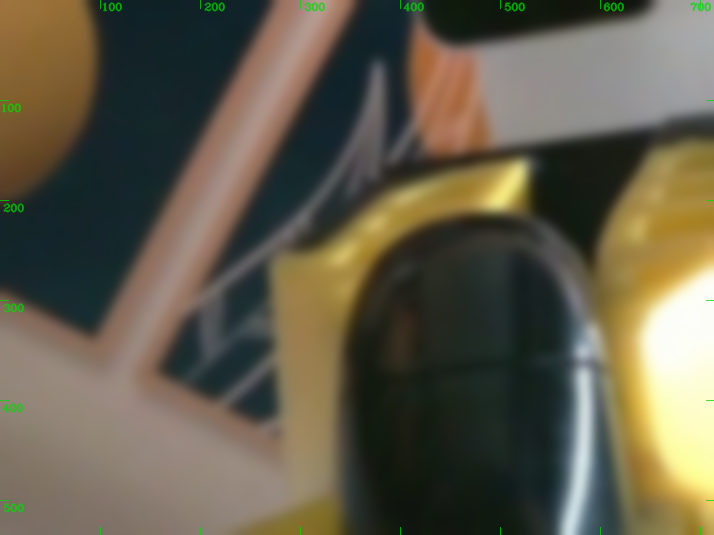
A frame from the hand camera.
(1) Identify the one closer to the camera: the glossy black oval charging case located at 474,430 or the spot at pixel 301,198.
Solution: glossy black oval charging case located at 474,430
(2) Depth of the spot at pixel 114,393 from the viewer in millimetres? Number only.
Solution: 725
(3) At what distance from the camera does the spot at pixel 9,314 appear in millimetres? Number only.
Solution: 719
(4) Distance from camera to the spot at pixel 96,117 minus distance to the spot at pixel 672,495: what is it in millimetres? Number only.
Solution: 593
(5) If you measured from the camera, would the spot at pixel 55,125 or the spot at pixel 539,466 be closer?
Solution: spot at pixel 539,466
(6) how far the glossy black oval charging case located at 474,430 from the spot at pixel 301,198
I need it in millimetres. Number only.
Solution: 615
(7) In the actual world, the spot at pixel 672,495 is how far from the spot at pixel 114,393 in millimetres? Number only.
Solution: 659
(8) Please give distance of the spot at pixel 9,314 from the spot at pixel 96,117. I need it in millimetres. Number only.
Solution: 138
